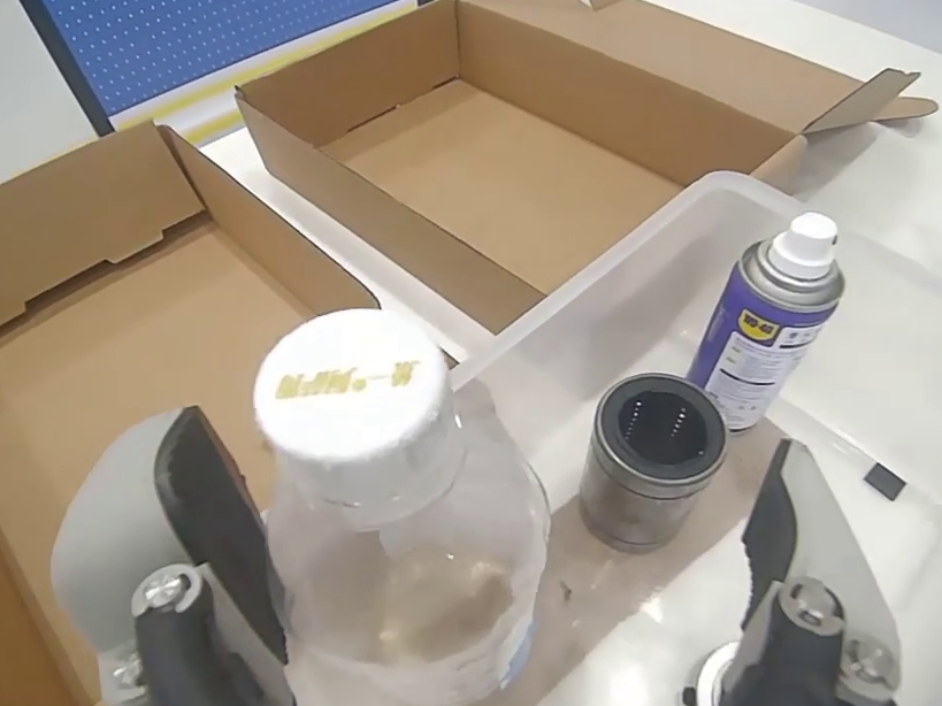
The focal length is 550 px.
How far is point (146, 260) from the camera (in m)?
0.373
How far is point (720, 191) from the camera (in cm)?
25.3
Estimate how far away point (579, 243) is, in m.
0.375
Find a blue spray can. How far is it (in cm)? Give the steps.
Pixel: (765, 323)
Endpoints: (724, 287), (812, 345)
Span in the image = √((812 − 724)² + (345 − 287)²) = 105 px
Actual span ≈ 4.2 cm
Distance = focal length × actual span ÷ span in the image = 550 × 4.2 ÷ 105 = 22.0 cm
